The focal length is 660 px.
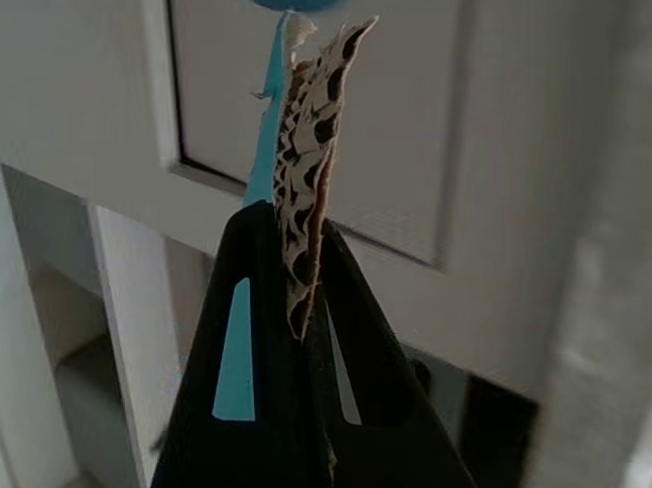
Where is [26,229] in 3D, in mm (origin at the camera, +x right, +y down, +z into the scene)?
(-397, -19, 823)

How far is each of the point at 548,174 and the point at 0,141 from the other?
1.408ft

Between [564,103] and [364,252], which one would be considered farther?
[364,252]

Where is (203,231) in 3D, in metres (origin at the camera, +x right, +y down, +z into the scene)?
(-0.074, -0.007, 0.388)

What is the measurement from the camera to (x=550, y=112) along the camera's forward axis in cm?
23.0

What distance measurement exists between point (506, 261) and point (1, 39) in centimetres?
36.1

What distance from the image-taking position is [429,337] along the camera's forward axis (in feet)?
1.017

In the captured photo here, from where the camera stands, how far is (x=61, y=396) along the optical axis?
3.407 feet

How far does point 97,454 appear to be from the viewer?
102.1 centimetres

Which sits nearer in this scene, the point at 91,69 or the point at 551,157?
the point at 551,157

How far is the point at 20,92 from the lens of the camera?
440 mm

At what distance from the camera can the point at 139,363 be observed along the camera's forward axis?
61.3 cm

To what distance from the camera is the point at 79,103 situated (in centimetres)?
40.3

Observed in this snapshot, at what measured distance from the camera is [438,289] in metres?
0.294

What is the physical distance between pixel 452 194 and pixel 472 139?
2.5 centimetres

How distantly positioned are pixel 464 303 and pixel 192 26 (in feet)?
0.611
